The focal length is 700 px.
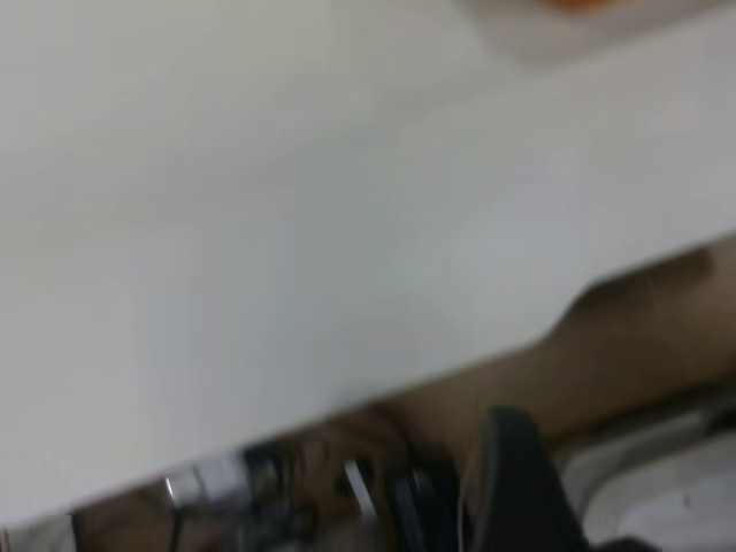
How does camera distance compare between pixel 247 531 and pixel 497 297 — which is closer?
pixel 497 297

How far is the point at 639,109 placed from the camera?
1.561 ft

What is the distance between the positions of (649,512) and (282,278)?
2.600ft

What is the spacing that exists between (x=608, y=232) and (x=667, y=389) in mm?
952

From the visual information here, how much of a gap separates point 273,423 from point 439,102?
24.7 centimetres

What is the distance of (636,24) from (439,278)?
8.61 inches

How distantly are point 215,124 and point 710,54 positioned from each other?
1.117 ft

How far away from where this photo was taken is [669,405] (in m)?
1.305

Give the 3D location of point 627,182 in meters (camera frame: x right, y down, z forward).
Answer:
(0.167, -0.068, 0.470)

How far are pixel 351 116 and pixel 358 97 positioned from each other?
0.58 inches

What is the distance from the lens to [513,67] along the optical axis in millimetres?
487

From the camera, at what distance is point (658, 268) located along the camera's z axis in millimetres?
1325

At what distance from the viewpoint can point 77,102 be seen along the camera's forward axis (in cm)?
51.3

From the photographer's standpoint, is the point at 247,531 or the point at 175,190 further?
the point at 247,531

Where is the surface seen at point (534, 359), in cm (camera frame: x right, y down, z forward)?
(29.8, 14.1, 133.0)

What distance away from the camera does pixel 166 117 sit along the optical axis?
0.506 metres

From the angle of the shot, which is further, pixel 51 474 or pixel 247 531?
pixel 247 531

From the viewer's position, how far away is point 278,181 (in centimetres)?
49.3

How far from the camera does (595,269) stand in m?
0.464

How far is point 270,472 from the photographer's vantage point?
1342 millimetres

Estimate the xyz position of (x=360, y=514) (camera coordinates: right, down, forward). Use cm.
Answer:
(-2.9, 43.0, 132.1)
